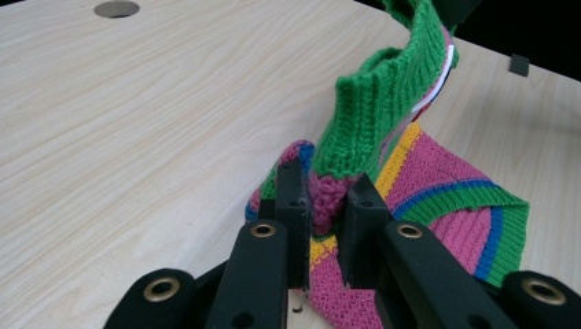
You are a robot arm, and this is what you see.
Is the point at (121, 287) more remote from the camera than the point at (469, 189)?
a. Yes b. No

b. No

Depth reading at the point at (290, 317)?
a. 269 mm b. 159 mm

b. 159 mm

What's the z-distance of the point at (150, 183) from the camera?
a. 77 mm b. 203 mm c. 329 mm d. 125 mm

b. 203 mm

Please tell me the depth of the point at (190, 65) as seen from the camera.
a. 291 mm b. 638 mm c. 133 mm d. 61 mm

a. 291 mm

